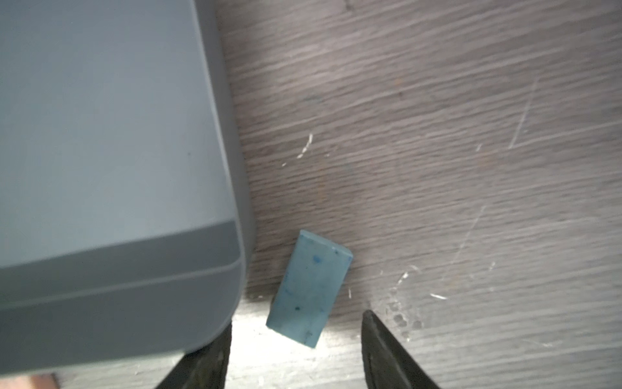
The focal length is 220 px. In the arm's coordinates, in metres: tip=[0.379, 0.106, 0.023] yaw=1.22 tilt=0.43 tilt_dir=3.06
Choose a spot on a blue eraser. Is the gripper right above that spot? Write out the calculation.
Blue eraser: at (310, 287)
Going straight down, the gripper lands at: (304, 314)
Offset right in the picture: about 0.002 m
Offset up in the picture: about 0.012 m
Picture right, in the arm's axes = (cos(yaw), sin(yaw)) = (cos(1.22), sin(1.22)) = (0.344, 0.939)
Picture up, in the arm's axes = (-sin(yaw), cos(yaw)) = (-0.939, 0.344)
Move = offset right * picture right + offset up * picture up = 0.002 * (0.344, 0.939) + 0.012 * (-0.939, 0.344) = (-0.011, 0.006) m
Goal = tip + move = (0.379, 0.106) + (-0.011, 0.006) = (0.368, 0.112) m
Length of the move = sqrt((-0.011)^2 + 0.006^2) = 0.013 m
Lined up (within 0.02 m)? 0.013 < 0.02, so yes
